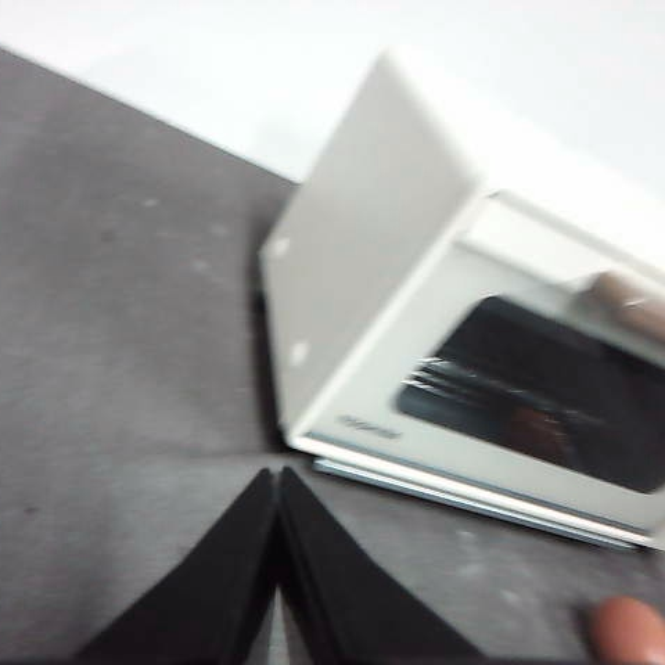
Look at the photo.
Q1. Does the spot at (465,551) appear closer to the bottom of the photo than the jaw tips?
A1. yes

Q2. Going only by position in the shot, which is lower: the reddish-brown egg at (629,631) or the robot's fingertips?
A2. the reddish-brown egg at (629,631)

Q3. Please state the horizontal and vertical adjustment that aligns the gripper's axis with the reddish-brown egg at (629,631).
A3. right: 214mm, then down: 235mm

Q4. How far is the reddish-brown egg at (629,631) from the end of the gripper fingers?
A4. roughly 372mm

